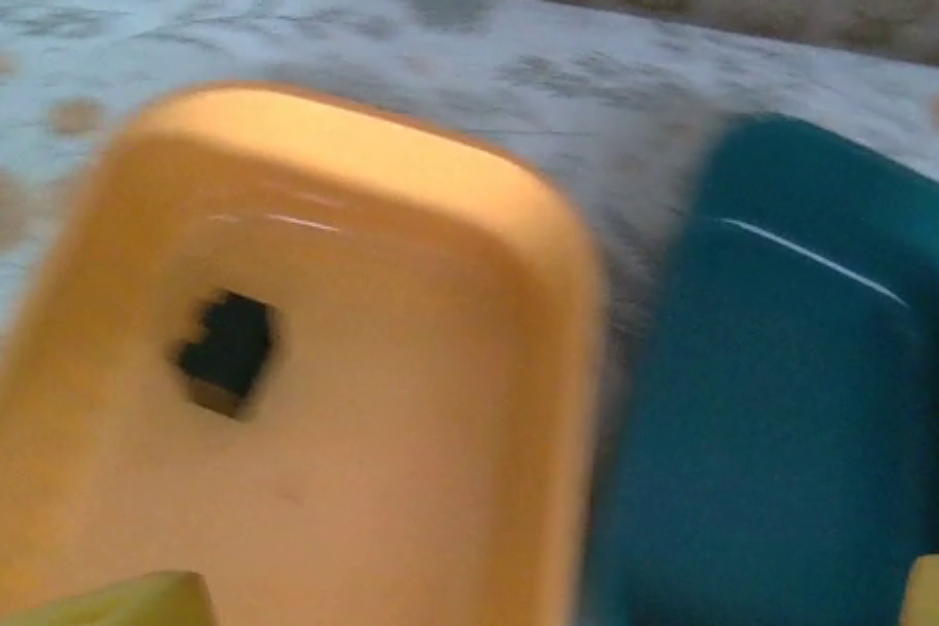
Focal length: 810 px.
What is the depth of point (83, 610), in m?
0.081
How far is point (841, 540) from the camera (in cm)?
32.9
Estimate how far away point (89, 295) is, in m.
0.247
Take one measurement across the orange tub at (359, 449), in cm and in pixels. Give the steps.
Real size: about 16.6 cm
Edge pixels: (14, 338), (573, 575)
Apparent size = sqrt((573 - 14)^2 + (575 - 338)^2) = 607 px
